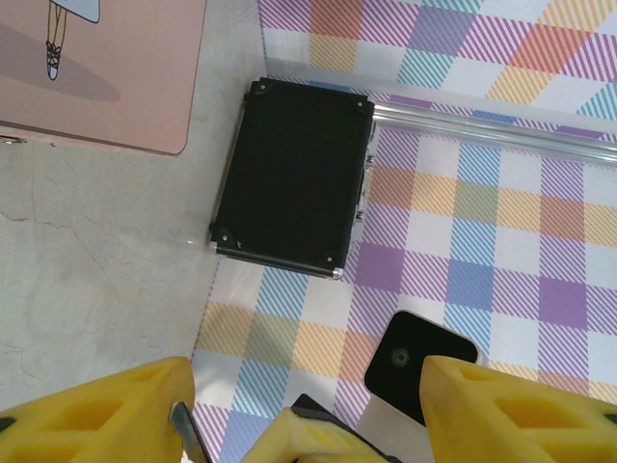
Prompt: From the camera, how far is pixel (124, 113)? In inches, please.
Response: 6.2 inches

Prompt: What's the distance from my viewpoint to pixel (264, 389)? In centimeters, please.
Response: 67.0 centimeters

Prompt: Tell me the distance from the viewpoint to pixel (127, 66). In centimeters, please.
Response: 15.4 centimeters

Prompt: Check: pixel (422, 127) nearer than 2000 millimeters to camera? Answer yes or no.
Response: yes

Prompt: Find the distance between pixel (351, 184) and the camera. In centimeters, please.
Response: 57.5 centimeters

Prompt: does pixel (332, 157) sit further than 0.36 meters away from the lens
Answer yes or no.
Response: yes

